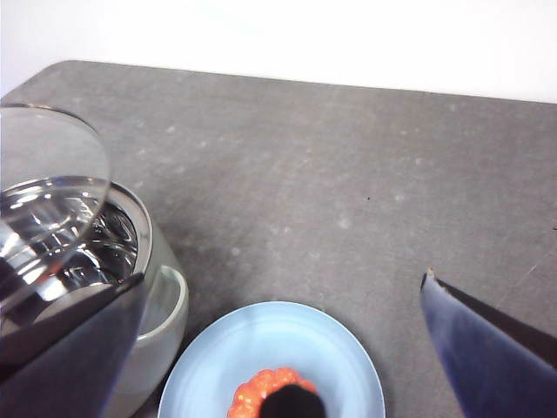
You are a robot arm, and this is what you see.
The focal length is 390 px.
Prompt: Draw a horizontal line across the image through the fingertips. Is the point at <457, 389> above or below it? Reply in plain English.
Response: In the image, the point at <457, 389> is below the fingertips.

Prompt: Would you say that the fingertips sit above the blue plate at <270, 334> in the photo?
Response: Yes.

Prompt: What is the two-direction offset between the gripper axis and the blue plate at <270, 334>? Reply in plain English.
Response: Needs 1.6 centimeters to the left and 20.1 centimeters down to point at the blue plate at <270, 334>.

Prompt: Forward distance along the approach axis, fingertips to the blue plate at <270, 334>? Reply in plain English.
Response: Around 22.1 centimeters to go.

